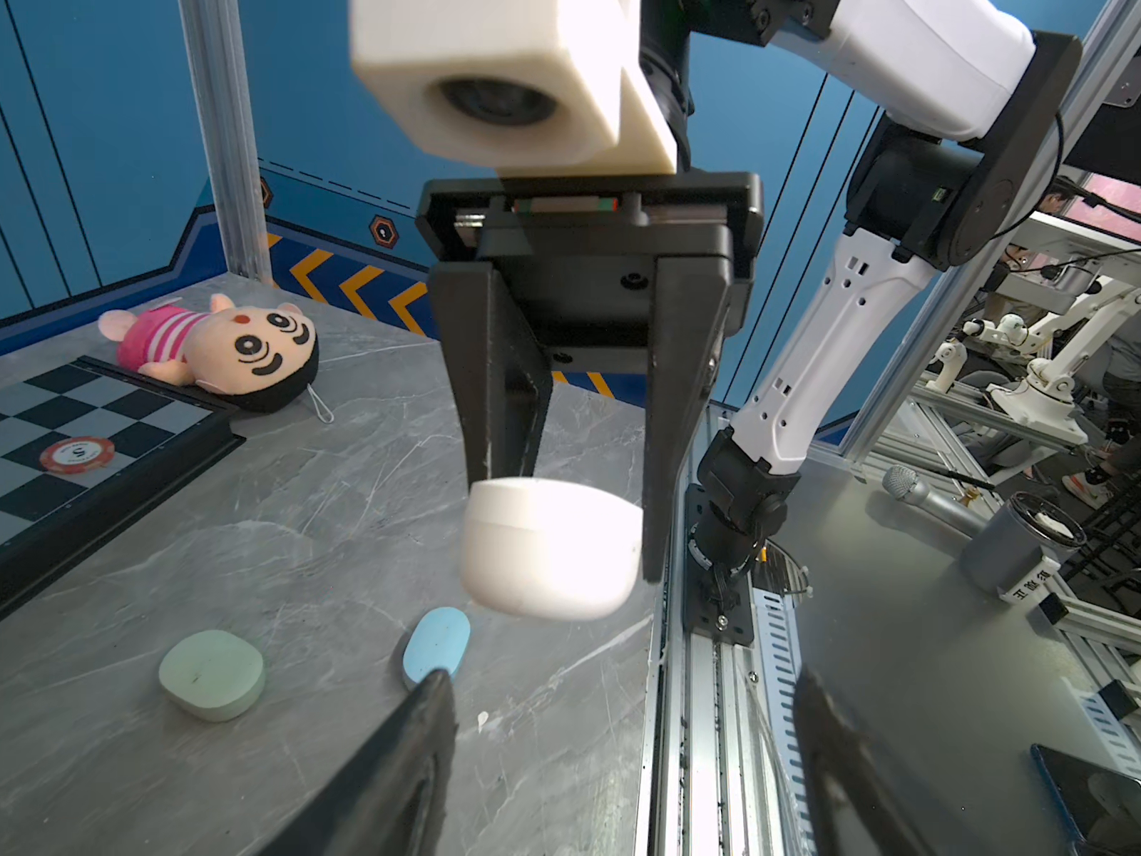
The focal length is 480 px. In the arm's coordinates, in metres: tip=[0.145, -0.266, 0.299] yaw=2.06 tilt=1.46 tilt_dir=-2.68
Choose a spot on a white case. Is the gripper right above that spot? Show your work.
White case: pixel (550, 551)
Where the gripper would land: below the picture
Offset right in the picture ≈ -0.019 m
Offset up in the picture ≈ 0.017 m
Picture right, in the arm's axes = (cos(yaw), sin(yaw)) = (cos(2.06), sin(2.06)) = (-0.470, 0.883)
Picture up, in the arm's axes = (-sin(yaw), cos(yaw)) = (-0.883, -0.470)
Move = offset right × picture right + offset up × picture up = -0.019 × (-0.470, 0.883) + 0.017 × (-0.883, -0.470) = (-0.006, -0.025) m
New position = tip + move = (0.145, -0.266) + (-0.006, -0.025) = (0.139, -0.291) m
Length of the move = √((-0.006)² + (-0.025)²) = 0.026 m
Lined up (within 0.02 m)? 0.026 ≥ 0.02, so no
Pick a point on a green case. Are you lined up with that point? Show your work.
Green case: pixel (213, 671)
Where the gripper would land: below the picture
Offset right in the picture ≈ -0.201 m
Offset up in the picture ≈ 0.127 m
Picture right, in the arm's axes = (cos(yaw), sin(yaw)) = (cos(2.06), sin(2.06)) = (-0.470, 0.883)
Picture up, in the arm's axes = (-sin(yaw), cos(yaw)) = (-0.883, -0.470)
Move = offset right × picture right + offset up × picture up = -0.201 × (-0.470, 0.883) + 0.127 × (-0.883, -0.470) = (-0.018, -0.237) m
New position = tip + move = (0.145, -0.266) + (-0.018, -0.237) = (0.127, -0.503) m
Length of the move = √((-0.018)² + (-0.237)²) = 0.238 m
Lined up (within 0.02 m)? 0.238 ≥ 0.02, so no
